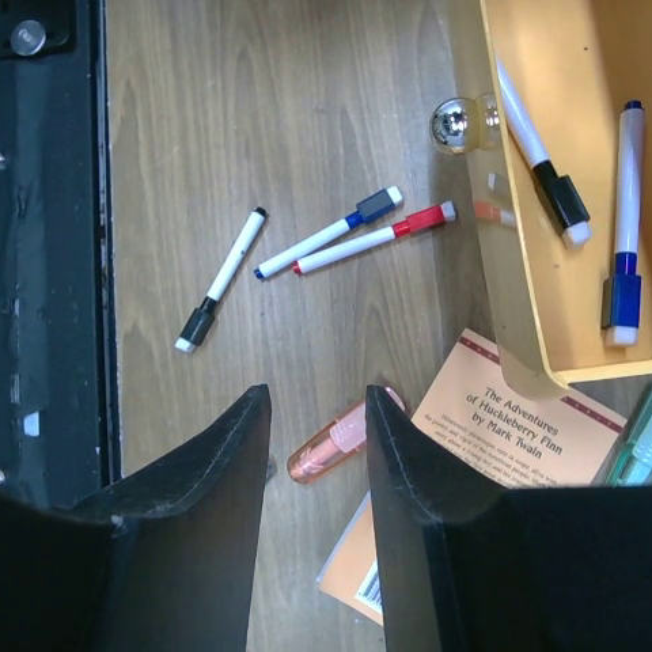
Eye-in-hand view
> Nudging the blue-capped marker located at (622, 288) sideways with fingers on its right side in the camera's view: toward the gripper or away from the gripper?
toward the gripper
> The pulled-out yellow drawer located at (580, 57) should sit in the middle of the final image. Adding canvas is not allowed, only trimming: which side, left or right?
left
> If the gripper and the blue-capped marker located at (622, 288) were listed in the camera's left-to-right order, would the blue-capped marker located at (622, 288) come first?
no
